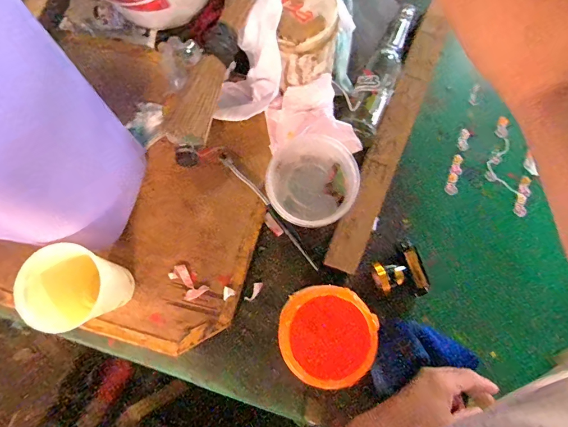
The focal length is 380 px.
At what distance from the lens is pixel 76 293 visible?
1.456ft

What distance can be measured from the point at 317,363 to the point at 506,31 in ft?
1.046

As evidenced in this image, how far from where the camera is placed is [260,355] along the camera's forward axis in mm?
521

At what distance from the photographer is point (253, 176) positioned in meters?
0.550

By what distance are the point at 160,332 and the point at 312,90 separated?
381mm

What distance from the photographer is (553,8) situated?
26.0 cm

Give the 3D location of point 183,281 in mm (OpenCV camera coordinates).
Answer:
(-135, 92, 513)

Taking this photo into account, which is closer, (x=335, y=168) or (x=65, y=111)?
(x=65, y=111)

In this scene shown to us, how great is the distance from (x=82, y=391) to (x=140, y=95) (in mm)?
1349

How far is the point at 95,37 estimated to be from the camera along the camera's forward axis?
57.8 cm

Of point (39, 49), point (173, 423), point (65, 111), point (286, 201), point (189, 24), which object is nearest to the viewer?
point (39, 49)

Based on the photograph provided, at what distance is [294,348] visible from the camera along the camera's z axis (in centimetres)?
35.8

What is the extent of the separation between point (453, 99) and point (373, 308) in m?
0.333

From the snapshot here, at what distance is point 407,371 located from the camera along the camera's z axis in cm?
48.3

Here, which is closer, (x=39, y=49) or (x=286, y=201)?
(x=39, y=49)

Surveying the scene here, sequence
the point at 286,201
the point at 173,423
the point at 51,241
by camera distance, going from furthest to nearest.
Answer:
the point at 173,423 → the point at 286,201 → the point at 51,241

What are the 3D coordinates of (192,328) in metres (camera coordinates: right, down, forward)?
(-0.121, 0.152, 0.504)

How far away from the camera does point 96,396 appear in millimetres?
1466

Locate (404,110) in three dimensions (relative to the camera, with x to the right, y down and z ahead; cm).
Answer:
(17.2, -14.7, 54.5)

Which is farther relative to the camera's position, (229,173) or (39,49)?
(229,173)

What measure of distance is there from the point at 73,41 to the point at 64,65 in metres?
0.315

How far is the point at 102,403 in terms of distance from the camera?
145.6 centimetres

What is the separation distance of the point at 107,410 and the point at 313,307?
1.438 meters
